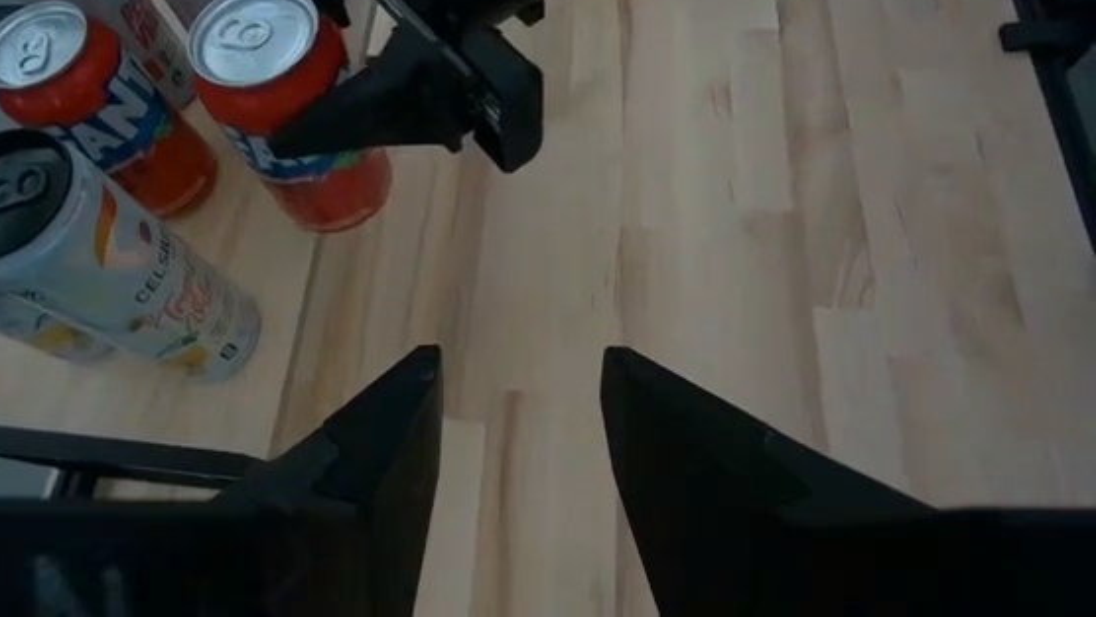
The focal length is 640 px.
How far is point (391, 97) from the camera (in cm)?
25.6
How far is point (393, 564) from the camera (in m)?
0.069
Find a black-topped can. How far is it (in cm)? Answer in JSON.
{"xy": [34, 221], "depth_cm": 21.6}
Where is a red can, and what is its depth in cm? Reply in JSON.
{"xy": [73, 87], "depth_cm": 29.7}
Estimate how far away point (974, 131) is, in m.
0.510
